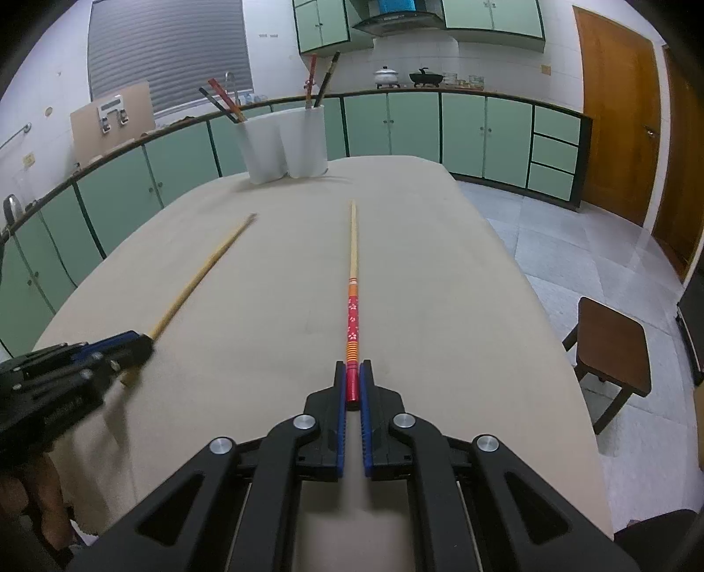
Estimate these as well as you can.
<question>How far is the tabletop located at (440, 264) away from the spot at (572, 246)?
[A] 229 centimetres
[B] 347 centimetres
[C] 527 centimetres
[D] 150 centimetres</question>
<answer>D</answer>
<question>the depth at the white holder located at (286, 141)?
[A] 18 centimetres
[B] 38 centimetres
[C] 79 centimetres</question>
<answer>B</answer>
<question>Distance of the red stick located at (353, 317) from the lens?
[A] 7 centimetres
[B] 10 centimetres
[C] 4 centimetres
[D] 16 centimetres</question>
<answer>D</answer>
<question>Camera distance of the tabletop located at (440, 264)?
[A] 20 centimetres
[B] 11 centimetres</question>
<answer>A</answer>
